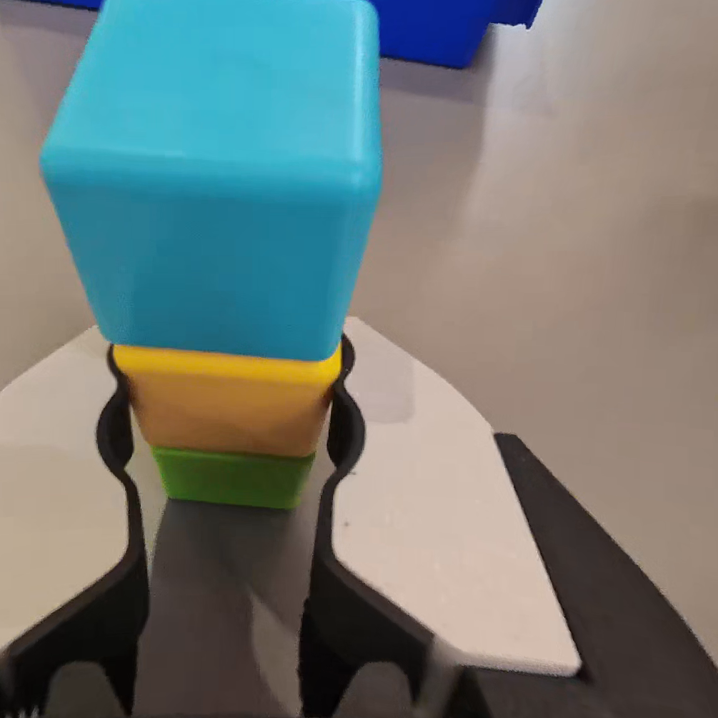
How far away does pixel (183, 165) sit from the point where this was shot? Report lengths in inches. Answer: 2.6 inches, roughly.
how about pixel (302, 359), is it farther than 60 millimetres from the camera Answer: Yes.
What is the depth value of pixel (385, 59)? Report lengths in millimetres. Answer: Approximately 301 millimetres.
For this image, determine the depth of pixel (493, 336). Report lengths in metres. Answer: 0.220 metres or so.
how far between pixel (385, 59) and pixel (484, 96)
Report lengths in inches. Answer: I get 2.1 inches.
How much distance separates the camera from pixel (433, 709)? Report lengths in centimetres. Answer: Roughly 6.8 centimetres.
